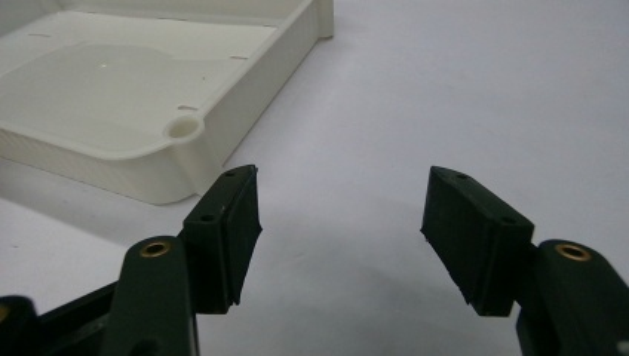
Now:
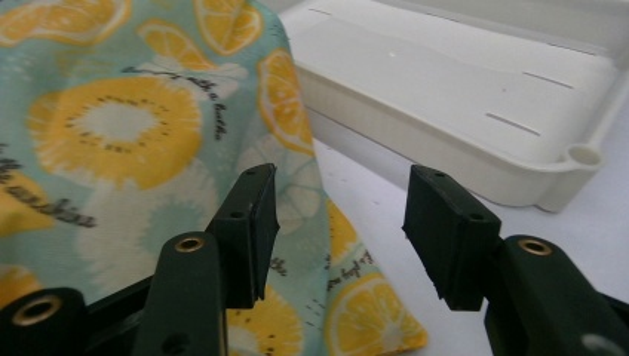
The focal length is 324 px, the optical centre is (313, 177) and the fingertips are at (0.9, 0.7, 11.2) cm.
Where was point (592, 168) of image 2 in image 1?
[185, 139]
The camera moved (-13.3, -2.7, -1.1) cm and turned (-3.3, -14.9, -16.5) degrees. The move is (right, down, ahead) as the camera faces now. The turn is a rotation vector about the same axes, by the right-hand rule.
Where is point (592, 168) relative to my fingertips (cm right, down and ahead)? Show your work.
In image 1: (185, 139)
Lens distortion: small
Corrected for the turn = (185, 139) rotated by (3.3, 14.9, 16.5) degrees = (291, 101)
Parallax in x = 291 − 592 = -301 px
Pixels from centre = 291 − 313 = -22 px
Depth = (focal length × move right − pixels from centre × move ahead) ÷ parallax = (324 × (-13.3) − (-22) × (-1.1)) ÷ (-301) = (-4309.2 − 24.2) ÷ (-301) = -4333.4 ÷ (-301) = 14.4 cm
Right of the camera = (x − centre x) × depth ÷ focal length = (592 − 313) × 14.4 ÷ 324 = 12.4 cm
Down from the camera = (y − centre y) × depth ÷ focal length = (168 − 177) × 14.4 ÷ 324 = -0.4 cm
From the fingertips = (right, down, depth) − fingertips = (12.4, -0.4, 14.4) − (0.9, 0.7, 11.2) = (11.5, -1.1, 3.2) cm
Between the fingers? no
